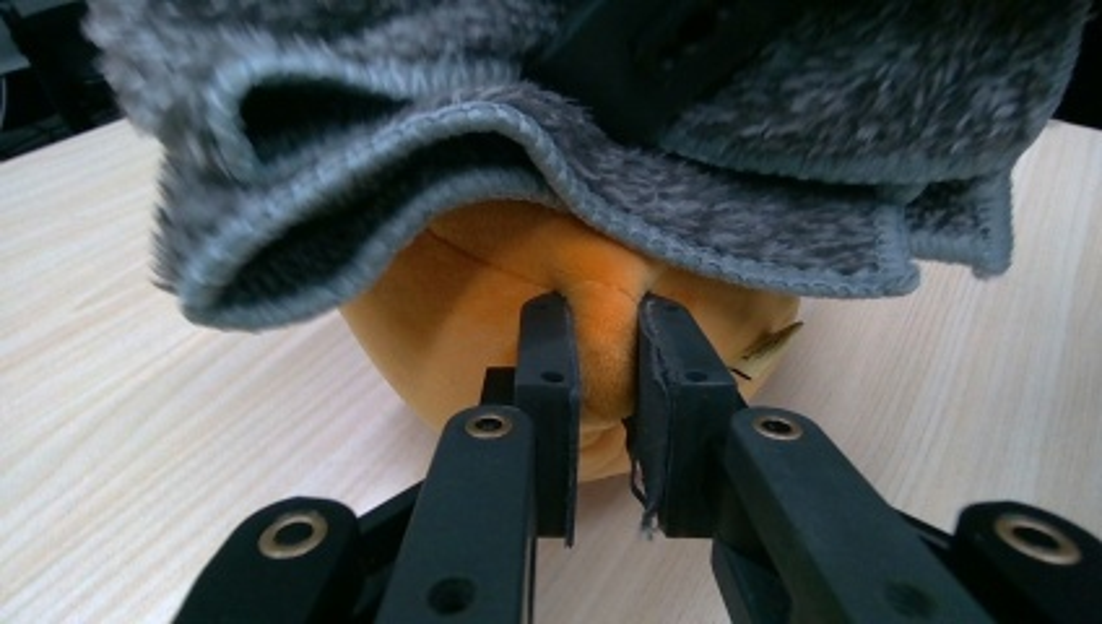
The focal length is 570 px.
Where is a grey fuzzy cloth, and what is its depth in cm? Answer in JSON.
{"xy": [781, 144], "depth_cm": 10.0}
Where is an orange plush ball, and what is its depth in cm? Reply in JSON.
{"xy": [443, 313], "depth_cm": 10.3}
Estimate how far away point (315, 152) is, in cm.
8.1
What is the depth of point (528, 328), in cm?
8.7
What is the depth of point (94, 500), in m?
0.174
